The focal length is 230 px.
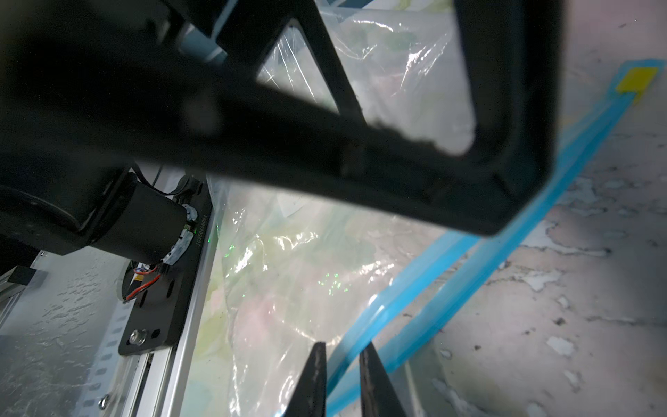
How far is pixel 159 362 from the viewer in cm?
19.0

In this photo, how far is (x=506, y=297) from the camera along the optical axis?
0.108 m

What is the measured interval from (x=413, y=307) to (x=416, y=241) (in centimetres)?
3.5

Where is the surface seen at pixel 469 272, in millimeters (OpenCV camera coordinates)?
(65, 25, 118)

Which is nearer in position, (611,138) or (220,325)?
(611,138)

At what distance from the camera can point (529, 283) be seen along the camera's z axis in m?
0.106

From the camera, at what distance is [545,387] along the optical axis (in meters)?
0.089

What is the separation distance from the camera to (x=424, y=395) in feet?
0.344

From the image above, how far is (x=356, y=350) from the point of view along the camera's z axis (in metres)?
0.125

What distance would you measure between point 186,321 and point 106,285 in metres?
0.185

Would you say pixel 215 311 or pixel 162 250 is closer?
pixel 215 311

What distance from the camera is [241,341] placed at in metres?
0.165

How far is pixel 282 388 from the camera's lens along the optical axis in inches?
5.38

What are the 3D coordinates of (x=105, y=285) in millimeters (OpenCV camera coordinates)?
(-293, 78, 294)

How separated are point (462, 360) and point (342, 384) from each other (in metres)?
0.061

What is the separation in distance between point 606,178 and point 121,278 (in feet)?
1.390

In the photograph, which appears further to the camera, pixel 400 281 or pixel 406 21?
pixel 406 21
